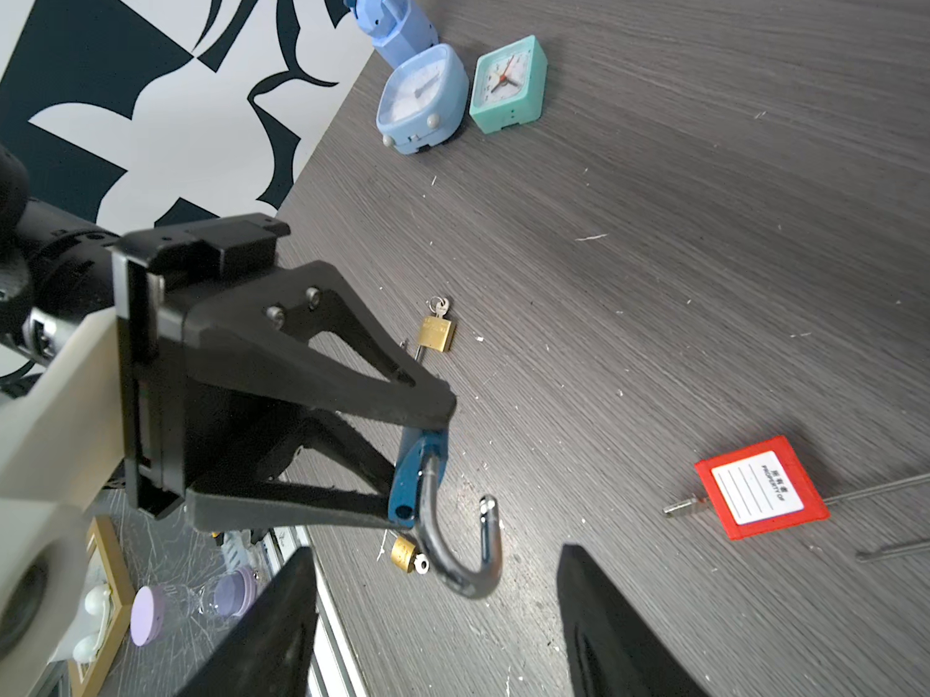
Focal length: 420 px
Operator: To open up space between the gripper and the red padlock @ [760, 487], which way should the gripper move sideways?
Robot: Left.
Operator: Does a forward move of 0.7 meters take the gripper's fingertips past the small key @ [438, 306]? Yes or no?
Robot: Yes.
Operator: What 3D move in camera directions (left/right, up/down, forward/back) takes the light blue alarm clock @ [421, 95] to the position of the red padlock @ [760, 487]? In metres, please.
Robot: Right by 0.185 meters, down by 0.291 meters, back by 0.196 meters.
